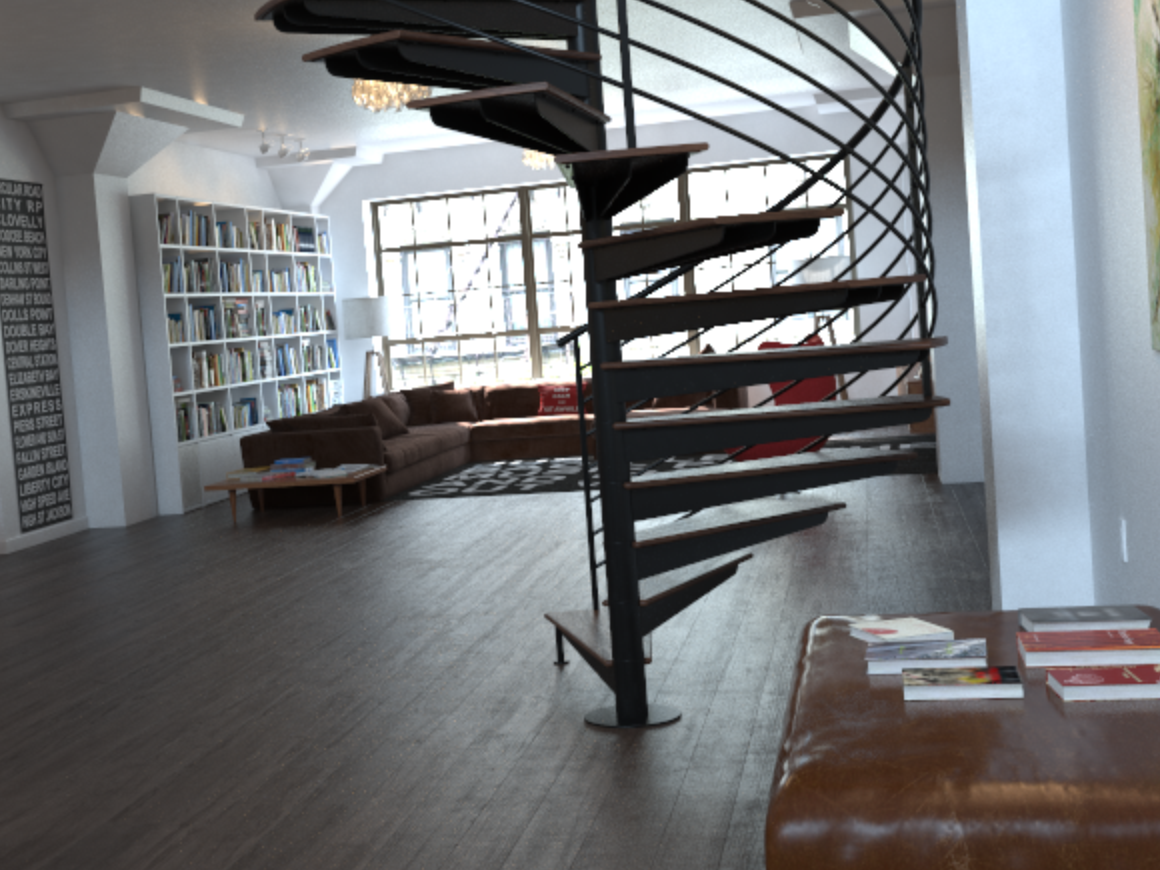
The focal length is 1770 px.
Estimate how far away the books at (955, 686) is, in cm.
357.7
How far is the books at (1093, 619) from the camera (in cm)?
408.8
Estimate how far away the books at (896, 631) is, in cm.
416.6
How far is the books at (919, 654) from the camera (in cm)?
384.6
